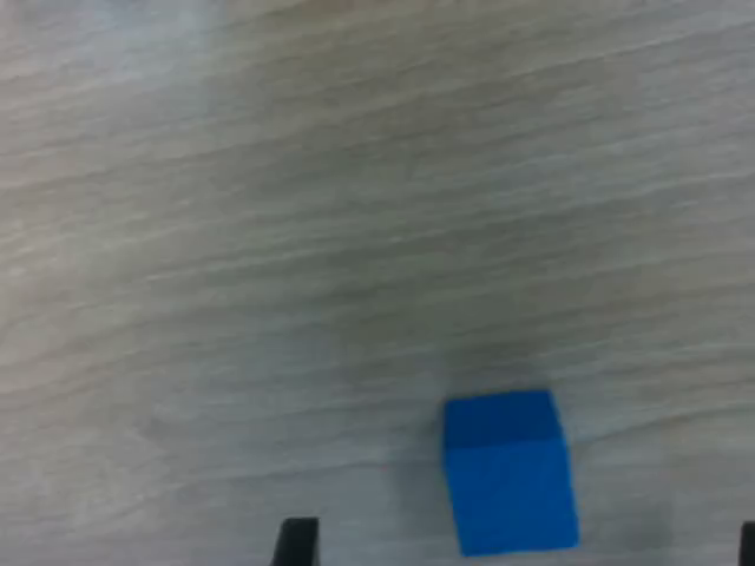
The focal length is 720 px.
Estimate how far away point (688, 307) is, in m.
0.160
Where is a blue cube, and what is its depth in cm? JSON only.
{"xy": [504, 445], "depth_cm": 14.6}
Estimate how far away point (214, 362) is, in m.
0.177
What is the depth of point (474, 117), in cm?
15.4
